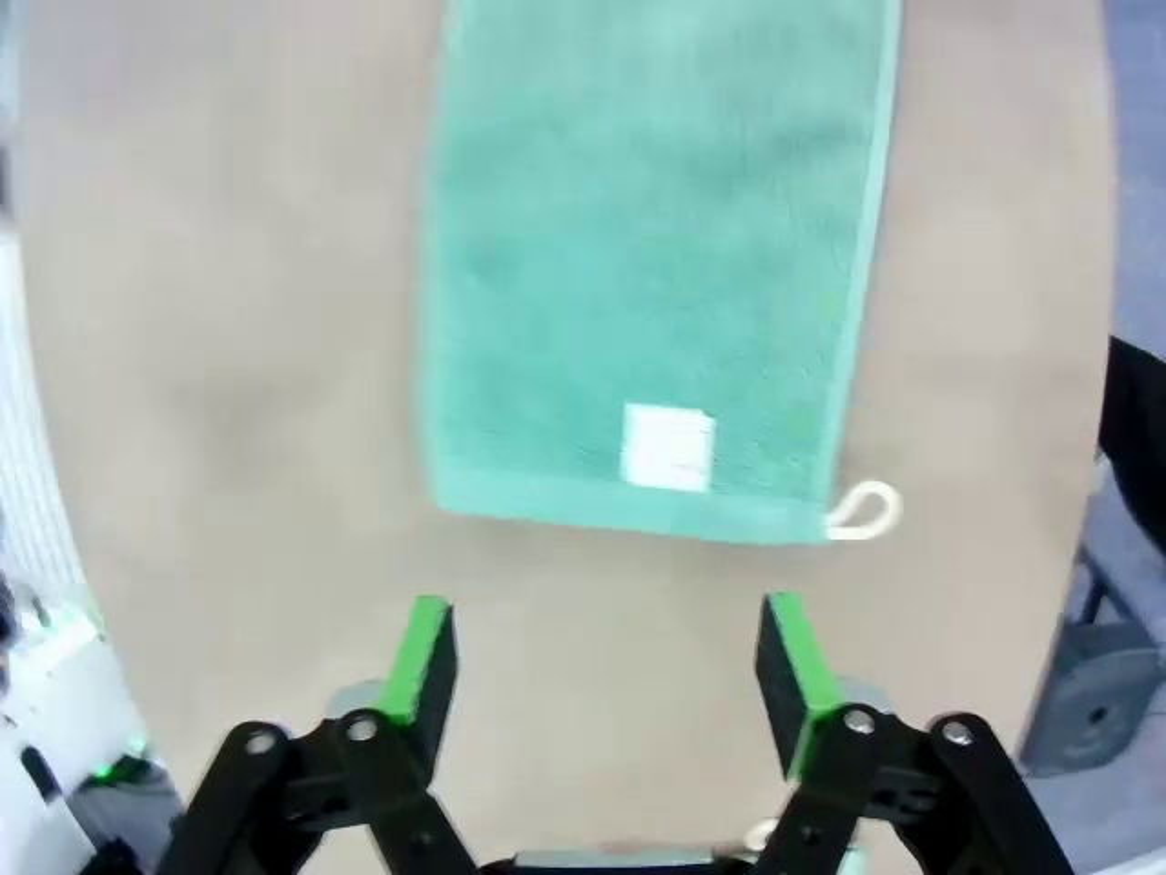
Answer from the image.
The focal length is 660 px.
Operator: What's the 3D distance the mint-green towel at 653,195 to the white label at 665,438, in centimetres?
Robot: That's roughly 9.9 cm.
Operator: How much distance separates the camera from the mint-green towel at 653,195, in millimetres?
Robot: Approximately 245 mm.
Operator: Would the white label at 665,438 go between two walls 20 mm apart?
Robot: no
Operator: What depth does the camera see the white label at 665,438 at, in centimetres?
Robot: Its depth is about 27.4 cm.
